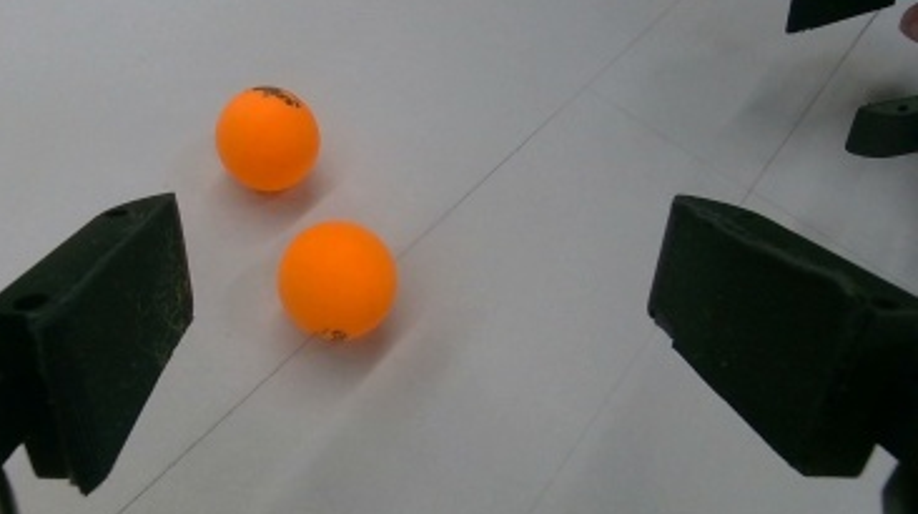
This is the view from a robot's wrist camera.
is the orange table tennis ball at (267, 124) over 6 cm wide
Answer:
No.
